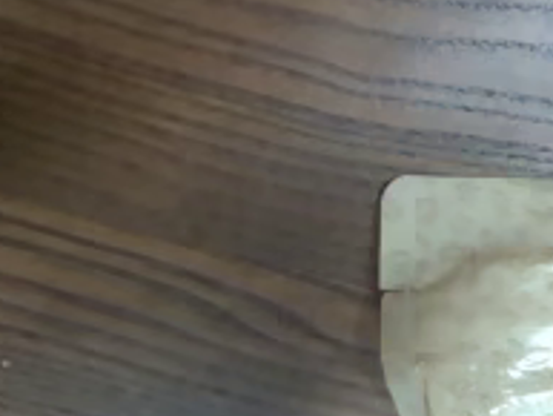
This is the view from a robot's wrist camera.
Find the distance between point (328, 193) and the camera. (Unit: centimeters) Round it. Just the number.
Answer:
23
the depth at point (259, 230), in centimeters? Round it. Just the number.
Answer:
23
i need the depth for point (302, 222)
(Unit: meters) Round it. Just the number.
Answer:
0.23
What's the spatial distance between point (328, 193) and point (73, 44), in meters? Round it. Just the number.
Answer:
0.07
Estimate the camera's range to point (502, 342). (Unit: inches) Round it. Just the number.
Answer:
8
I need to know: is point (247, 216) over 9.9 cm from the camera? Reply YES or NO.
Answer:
YES
